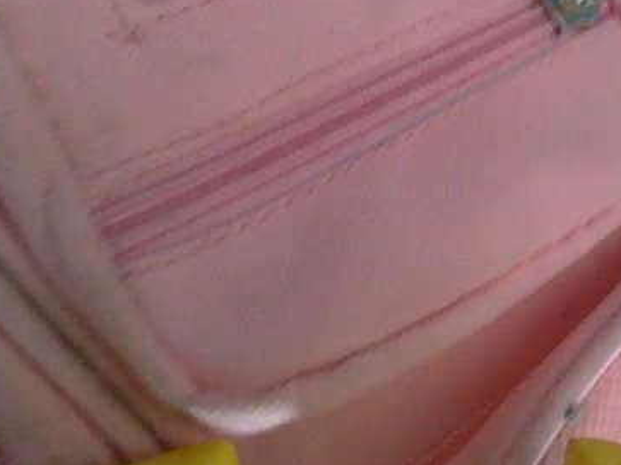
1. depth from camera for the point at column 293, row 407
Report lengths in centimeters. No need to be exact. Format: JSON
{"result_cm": 9}
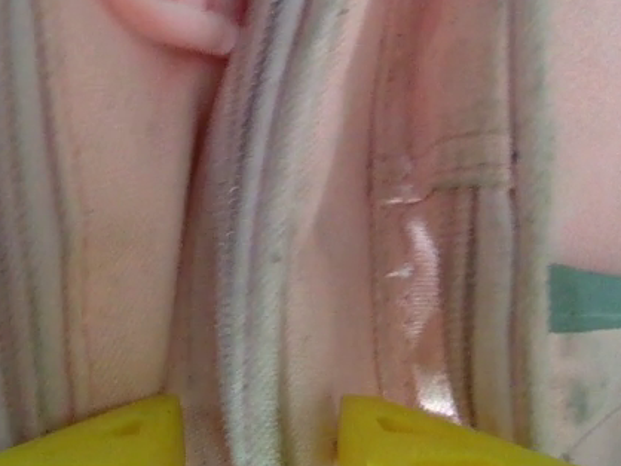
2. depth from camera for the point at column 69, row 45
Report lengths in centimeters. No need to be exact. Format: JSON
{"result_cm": 7}
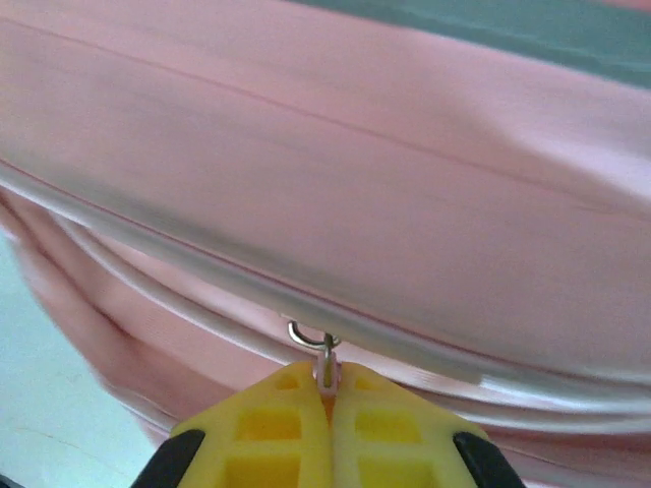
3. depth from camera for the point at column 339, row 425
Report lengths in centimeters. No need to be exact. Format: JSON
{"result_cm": 7}
